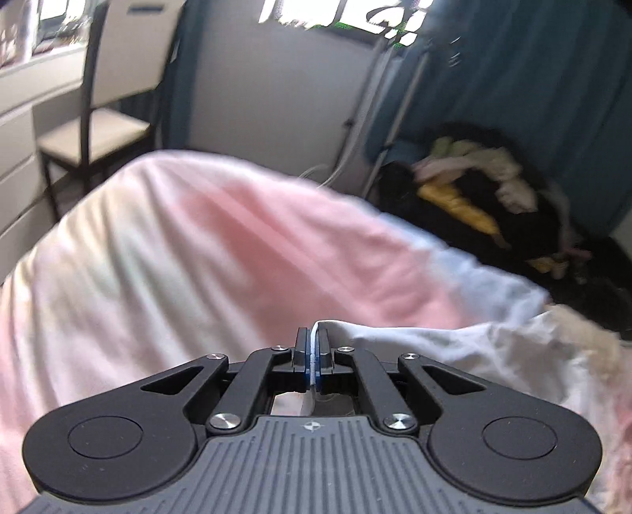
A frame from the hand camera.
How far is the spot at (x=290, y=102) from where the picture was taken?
126.0 centimeters

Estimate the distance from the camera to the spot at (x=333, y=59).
108.8 centimeters

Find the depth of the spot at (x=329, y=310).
24.1 centimeters

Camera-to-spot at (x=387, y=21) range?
74.6 centimeters

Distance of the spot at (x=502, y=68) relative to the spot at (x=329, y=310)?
139.4 centimeters

